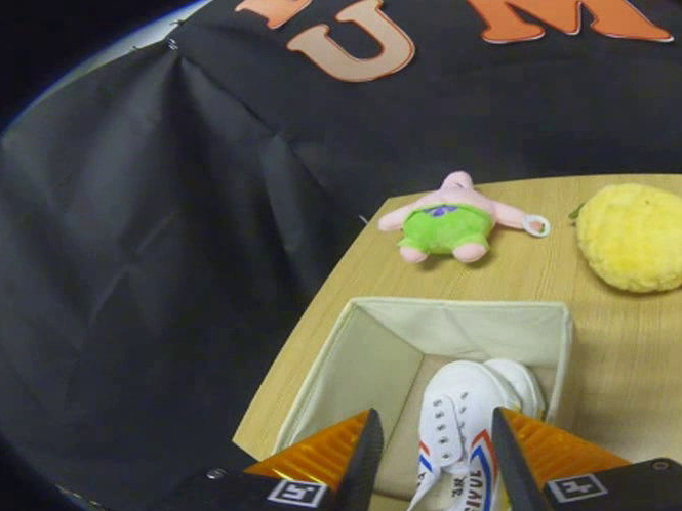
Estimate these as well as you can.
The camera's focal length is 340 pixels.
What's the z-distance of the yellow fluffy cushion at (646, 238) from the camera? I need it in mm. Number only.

223

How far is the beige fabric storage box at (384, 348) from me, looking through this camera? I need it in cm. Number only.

33.2

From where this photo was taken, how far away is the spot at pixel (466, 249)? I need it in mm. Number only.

425

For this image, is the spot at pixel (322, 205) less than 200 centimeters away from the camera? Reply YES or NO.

YES.

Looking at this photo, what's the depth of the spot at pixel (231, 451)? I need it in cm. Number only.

95.3

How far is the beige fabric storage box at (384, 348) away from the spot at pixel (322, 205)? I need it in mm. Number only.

892

